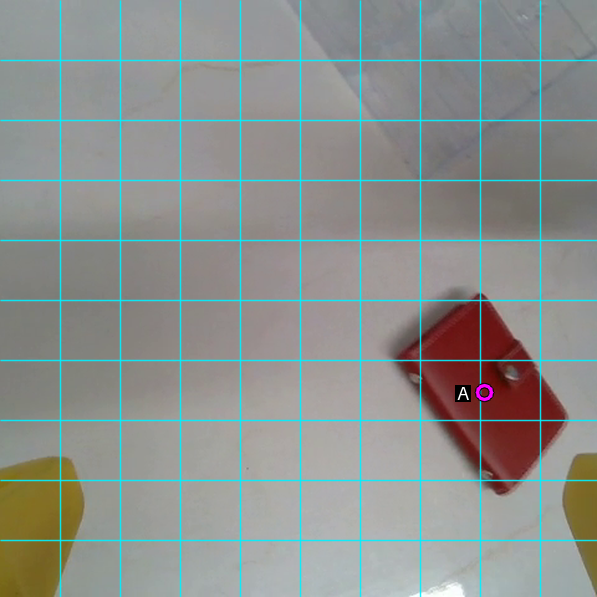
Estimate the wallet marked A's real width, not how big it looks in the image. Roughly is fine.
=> About 0.11 m.
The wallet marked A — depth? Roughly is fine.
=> About 0.30 m.
